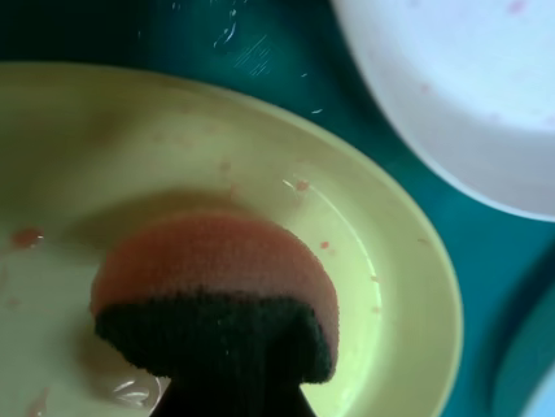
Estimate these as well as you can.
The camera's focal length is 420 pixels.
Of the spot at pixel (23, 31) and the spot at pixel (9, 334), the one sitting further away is the spot at pixel (9, 334).
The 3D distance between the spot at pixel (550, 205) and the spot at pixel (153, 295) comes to 91 mm.
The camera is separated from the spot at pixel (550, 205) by 104 mm.
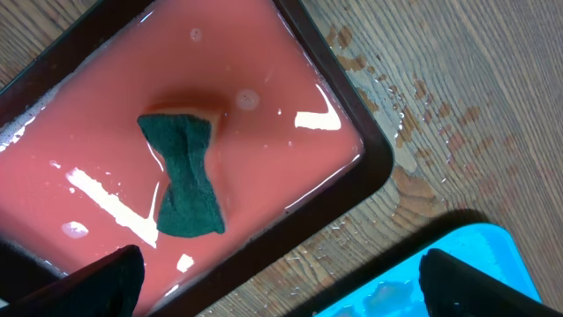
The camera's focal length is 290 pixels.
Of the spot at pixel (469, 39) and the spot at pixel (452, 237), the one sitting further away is the spot at pixel (452, 237).
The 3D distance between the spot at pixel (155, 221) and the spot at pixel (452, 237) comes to 263 mm.
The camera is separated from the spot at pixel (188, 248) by 238 mm.
